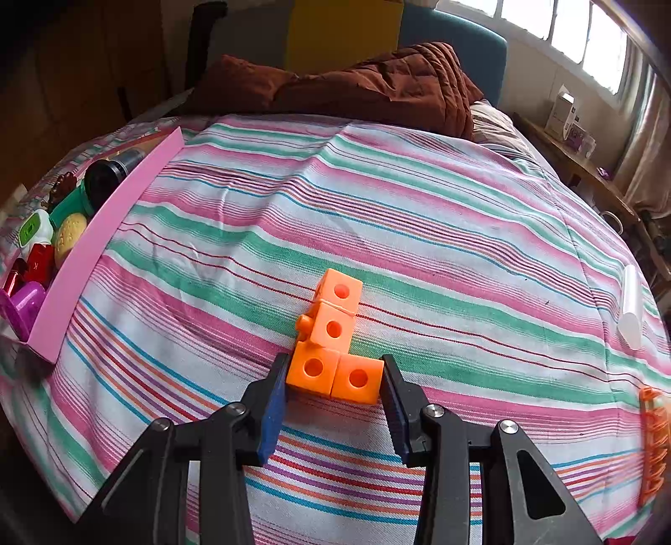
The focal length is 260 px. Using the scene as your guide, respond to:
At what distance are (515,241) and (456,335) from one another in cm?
13.3

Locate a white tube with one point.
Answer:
(631, 310)

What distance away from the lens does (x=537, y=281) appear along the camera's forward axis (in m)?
0.17

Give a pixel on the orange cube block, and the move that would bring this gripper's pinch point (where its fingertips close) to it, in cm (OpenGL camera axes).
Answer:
[337, 345], offset (0.0, 1.4, 1.7)

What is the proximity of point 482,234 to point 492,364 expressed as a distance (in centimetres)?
11.8

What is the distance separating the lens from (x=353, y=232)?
0.18 m

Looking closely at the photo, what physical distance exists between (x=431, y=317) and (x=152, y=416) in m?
0.16

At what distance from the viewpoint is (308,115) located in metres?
0.32

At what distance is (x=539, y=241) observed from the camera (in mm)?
200

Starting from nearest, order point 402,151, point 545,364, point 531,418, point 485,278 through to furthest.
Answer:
point 531,418 → point 545,364 → point 485,278 → point 402,151

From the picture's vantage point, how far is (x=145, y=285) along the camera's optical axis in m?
0.14

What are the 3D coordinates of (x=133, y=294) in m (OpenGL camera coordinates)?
(-0.131, -0.001, -0.131)

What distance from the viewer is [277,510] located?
0.258 ft

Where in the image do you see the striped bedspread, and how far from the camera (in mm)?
(440,235), 187 mm

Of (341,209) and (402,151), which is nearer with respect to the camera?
(341,209)

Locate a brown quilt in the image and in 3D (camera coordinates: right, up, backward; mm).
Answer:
[378, 88], at (67, 308, -294)

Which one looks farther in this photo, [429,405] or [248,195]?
[248,195]

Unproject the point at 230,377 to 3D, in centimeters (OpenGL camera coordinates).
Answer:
(-5.0, -4.1, -11.4)

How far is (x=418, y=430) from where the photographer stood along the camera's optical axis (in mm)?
70

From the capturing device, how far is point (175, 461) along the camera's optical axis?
0.06m

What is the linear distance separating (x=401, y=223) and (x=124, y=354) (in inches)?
8.29
